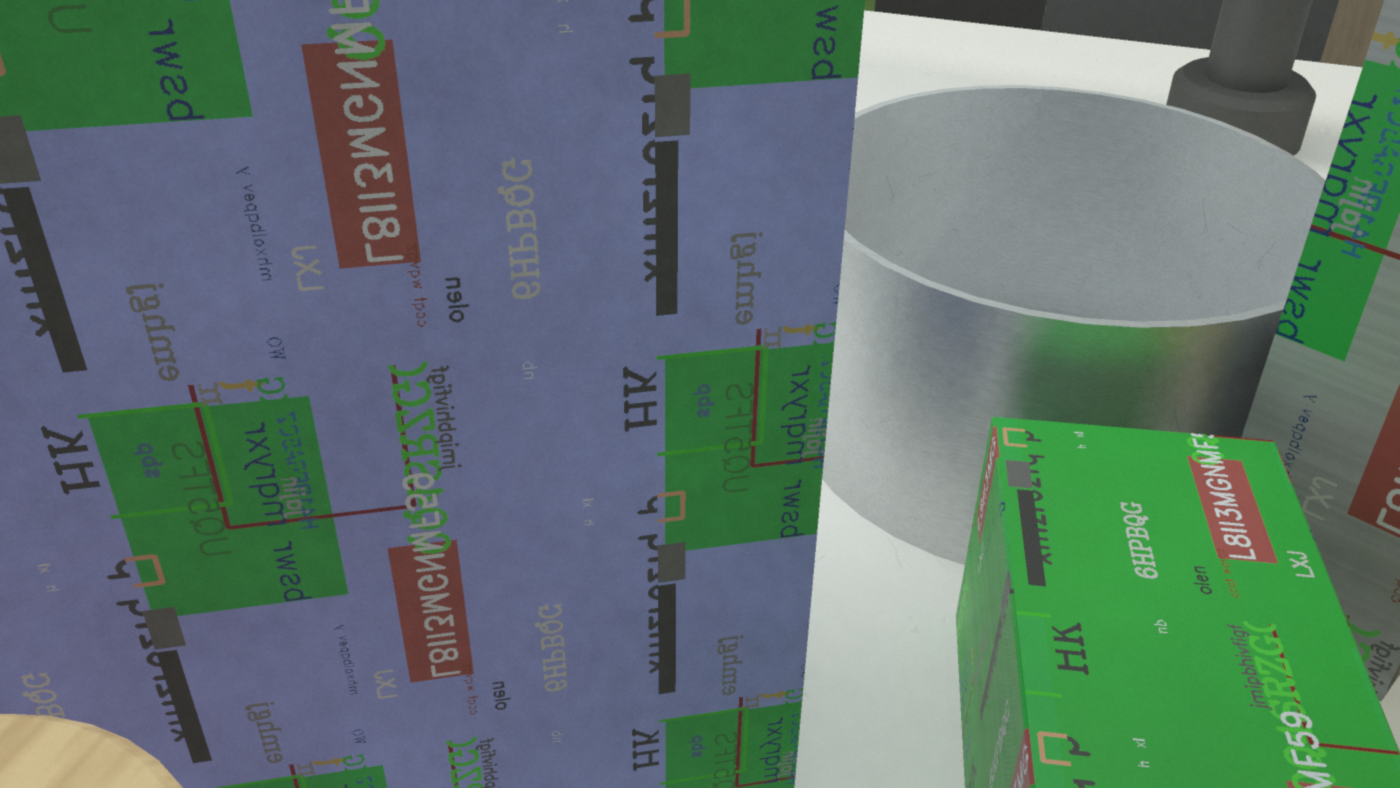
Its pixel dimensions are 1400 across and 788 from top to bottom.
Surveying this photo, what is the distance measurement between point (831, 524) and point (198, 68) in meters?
0.27

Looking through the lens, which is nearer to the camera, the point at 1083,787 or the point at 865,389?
the point at 1083,787

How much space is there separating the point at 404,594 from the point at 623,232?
0.09 m

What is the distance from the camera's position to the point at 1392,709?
13.91 inches

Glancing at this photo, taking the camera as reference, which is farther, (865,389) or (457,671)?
(865,389)

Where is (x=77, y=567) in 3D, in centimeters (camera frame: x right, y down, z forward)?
(-11.5, 3.2, 23.5)

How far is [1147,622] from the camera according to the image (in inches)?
10.82

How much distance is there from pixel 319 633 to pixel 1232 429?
0.851 feet

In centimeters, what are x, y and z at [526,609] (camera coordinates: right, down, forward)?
(-3.6, 4.5, 26.4)

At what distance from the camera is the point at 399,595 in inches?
10.03

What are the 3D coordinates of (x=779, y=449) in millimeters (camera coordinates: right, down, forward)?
(16, 11, 253)

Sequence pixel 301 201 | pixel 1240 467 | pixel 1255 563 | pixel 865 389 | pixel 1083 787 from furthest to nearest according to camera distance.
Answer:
pixel 865 389 > pixel 1240 467 > pixel 1255 563 > pixel 1083 787 > pixel 301 201

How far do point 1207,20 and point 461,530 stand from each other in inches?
153.92

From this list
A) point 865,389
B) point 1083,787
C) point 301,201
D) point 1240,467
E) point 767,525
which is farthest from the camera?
point 865,389

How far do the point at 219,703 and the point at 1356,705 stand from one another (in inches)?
9.13

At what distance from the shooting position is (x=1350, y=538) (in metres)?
0.34

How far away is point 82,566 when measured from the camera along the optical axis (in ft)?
0.77

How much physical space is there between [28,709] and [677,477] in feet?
0.45

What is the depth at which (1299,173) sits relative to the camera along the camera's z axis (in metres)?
0.42

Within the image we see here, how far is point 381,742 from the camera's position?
0.912 ft

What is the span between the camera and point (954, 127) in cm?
47.7

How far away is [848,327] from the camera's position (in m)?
0.39

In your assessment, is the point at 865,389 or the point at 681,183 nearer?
the point at 681,183
